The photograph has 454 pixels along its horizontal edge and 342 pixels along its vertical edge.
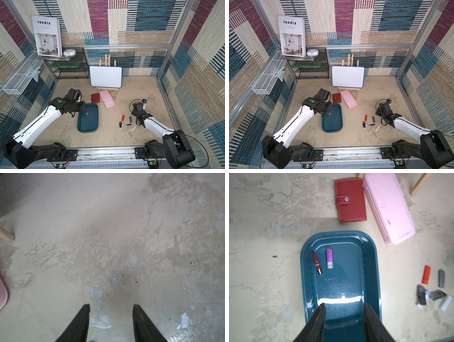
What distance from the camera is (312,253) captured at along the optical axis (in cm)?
23.5

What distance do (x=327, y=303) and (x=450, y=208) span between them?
0.483m

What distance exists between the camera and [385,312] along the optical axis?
0.281 m

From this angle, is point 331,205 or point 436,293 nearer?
point 331,205

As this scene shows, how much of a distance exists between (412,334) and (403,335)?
0.032 meters

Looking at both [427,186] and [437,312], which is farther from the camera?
[437,312]

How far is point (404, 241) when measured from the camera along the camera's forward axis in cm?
28.0

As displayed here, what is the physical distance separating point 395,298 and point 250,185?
476 mm

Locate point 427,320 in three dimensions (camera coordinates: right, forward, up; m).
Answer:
(0.286, 0.300, -0.192)

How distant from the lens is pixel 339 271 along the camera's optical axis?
0.258 meters

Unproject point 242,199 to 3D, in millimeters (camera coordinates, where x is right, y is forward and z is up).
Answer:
(-232, 230, 129)

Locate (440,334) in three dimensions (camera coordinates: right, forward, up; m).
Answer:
(0.336, 0.308, -0.245)

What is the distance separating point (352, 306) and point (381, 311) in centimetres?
8.2

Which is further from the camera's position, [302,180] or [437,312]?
[437,312]

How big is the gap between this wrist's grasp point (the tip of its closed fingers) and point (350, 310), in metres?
0.192

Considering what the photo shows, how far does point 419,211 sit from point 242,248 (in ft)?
1.621

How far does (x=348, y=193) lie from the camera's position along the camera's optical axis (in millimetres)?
239

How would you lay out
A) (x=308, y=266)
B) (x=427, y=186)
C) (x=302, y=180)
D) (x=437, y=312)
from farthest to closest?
(x=437, y=312)
(x=427, y=186)
(x=302, y=180)
(x=308, y=266)

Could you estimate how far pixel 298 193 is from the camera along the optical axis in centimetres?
24.3

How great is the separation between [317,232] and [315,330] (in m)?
0.217

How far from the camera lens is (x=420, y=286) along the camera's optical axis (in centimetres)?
29.2

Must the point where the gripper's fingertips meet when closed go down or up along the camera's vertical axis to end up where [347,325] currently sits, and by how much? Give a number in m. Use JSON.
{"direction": "down", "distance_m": 0.125}

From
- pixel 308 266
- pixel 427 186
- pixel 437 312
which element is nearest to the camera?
pixel 308 266

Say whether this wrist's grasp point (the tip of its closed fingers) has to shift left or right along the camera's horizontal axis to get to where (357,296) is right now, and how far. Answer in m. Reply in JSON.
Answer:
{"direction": "right", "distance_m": 0.039}

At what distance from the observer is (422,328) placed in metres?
0.299

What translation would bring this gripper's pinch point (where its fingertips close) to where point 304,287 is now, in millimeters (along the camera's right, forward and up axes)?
(-77, 95, -6)

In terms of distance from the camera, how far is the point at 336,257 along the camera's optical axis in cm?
25.6
